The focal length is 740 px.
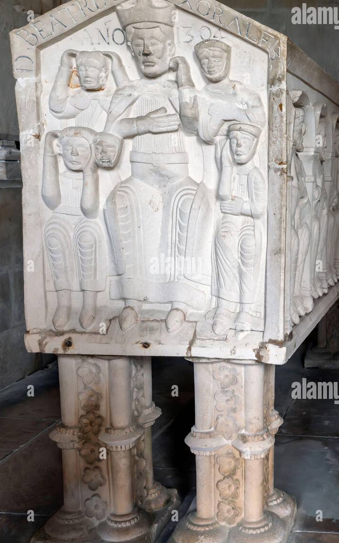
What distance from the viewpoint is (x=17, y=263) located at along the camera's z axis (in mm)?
6511

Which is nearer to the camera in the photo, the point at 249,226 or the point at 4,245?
the point at 249,226

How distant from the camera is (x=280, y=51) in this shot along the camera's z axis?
306cm

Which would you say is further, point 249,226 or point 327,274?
point 327,274

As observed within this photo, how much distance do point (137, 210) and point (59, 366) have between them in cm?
85

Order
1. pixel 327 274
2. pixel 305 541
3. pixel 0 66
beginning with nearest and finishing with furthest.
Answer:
pixel 305 541 → pixel 327 274 → pixel 0 66

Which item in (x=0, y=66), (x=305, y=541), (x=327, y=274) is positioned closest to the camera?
(x=305, y=541)

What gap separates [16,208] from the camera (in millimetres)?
6436

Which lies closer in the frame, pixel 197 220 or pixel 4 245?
pixel 197 220

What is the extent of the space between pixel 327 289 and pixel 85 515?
6.66 ft

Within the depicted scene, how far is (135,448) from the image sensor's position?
12.2 ft

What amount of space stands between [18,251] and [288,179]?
378 centimetres

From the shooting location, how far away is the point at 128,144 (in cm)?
336

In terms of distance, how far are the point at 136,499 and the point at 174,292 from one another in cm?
114

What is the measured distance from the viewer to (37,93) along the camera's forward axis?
11.1 ft

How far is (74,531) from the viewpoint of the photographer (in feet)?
11.6

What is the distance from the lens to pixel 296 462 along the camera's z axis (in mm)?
4623

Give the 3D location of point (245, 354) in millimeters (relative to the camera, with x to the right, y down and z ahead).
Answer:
(337, 367, 3259)

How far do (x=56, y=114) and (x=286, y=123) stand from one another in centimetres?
104

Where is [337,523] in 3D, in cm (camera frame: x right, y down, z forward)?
(87, 130, 380)

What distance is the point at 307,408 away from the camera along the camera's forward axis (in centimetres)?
562

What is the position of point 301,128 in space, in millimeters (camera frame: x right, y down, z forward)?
(645, -702, 3645)

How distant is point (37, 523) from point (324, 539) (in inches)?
58.9
